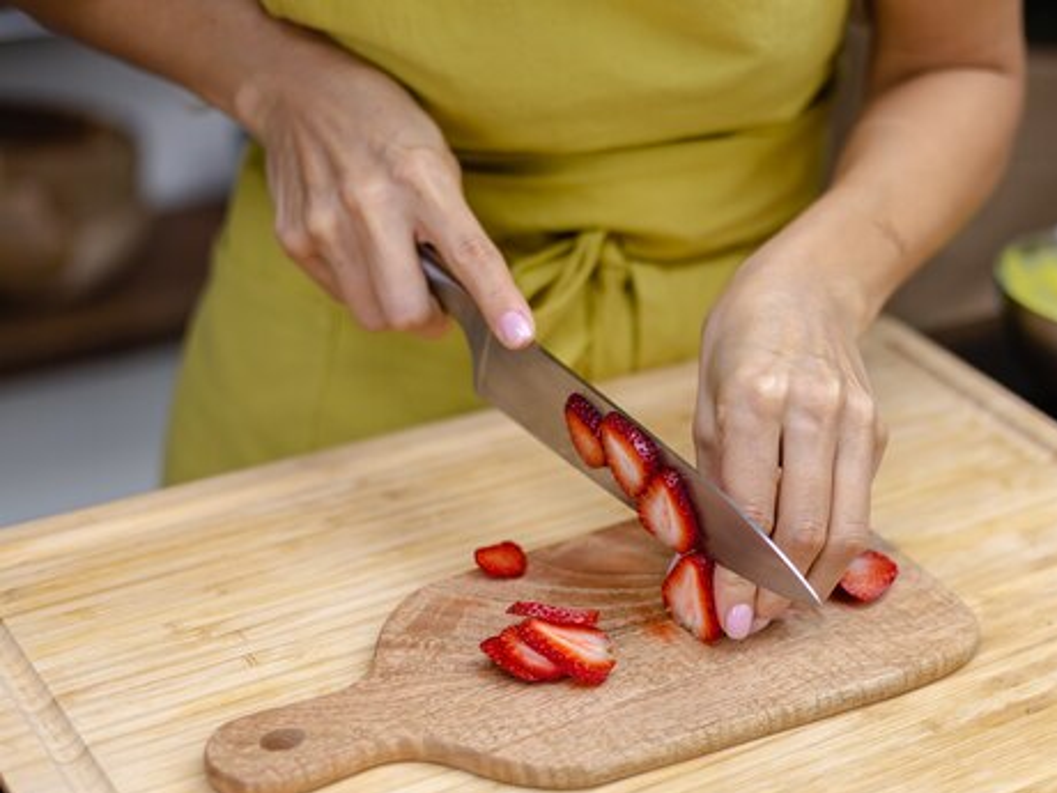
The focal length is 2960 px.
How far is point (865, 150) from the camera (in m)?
1.423
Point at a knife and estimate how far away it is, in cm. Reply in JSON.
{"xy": [545, 421], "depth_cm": 131.7}
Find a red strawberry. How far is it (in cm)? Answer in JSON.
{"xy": [571, 649], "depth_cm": 120.7}
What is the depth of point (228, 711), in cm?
120.5
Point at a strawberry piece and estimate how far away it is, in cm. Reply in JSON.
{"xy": [692, 596], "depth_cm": 124.2}
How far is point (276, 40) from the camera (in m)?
1.380
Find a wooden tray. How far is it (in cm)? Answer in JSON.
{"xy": [612, 713], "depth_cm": 119.5}
